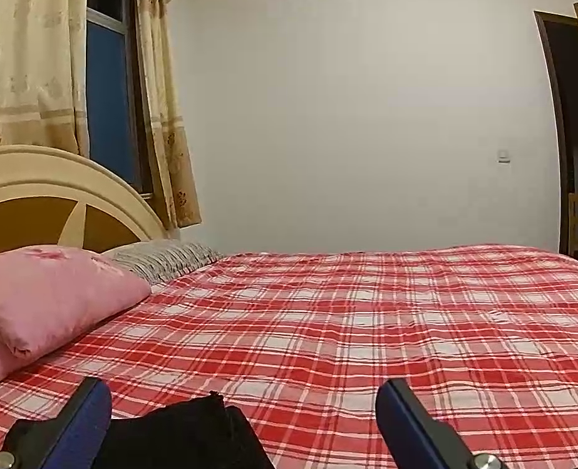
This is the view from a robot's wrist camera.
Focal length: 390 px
Where along the depth axis is the surface at <54, 334>, counting from the camera? A rough figure will do. Tell me briefly.

Close to 2 feet.

The surface at <502, 303> to the surface at <107, 22>, how far? A rough figure will do. Tell me briefly.

Straight line: 6 feet.

How much farther from the camera is the surface at <476, 120> than the surface at <107, 22>? A rough figure will do. Tell me briefly.

Just about 3 feet.

The surface at <54, 334> is how far from the surface at <343, 182>? A rough figure will do. Tell me briefly.

Around 6 feet, point to point.

